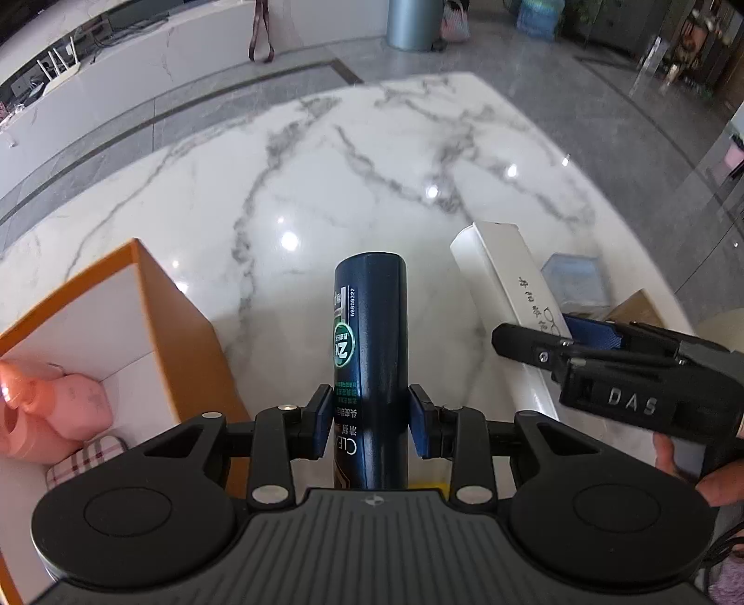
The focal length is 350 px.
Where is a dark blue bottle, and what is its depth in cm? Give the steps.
Location: (370, 354)
Edge pixels: (334, 371), (407, 371)
Apparent span = 407 - 334 = 73 px
Physical span ≈ 2.8 cm
Depth = focal length × physical span / apparent span = 350 × 2.8 / 73 = 13.4 cm
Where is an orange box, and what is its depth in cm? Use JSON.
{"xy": [154, 317], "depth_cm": 13.1}
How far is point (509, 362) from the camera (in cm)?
18.6
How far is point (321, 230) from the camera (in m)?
0.284
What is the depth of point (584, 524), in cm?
4.5
